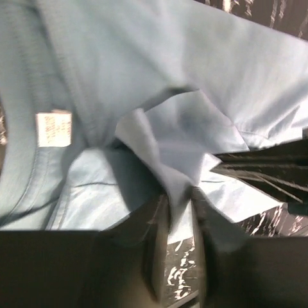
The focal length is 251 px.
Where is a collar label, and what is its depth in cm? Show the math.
Pixel: (52, 120)
Opposite edges: (54, 110), (54, 147)
Apparent size = 147 - 110 = 37 px
True size ≈ 2.6 cm
Distance = focal length · true size / apparent size = 251 · 2.6 / 37 = 17.6 cm
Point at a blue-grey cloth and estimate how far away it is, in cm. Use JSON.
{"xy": [169, 154], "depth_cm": 23.1}
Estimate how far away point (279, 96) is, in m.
0.312
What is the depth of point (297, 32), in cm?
29.0
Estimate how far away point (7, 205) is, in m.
0.185
